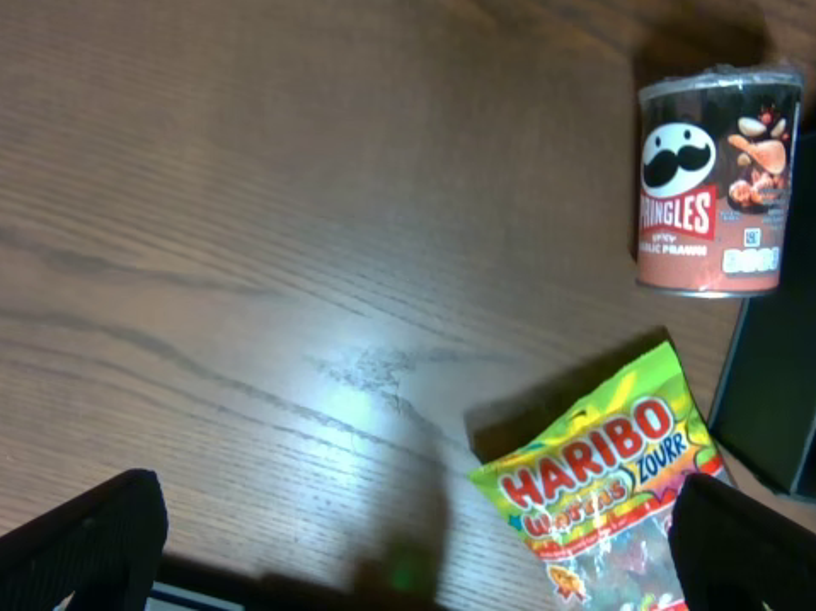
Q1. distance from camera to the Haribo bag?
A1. approx. 12.8 in

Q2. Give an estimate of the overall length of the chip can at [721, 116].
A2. approx. 4.0 in

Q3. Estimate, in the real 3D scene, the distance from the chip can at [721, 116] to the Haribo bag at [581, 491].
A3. approx. 8.4 in

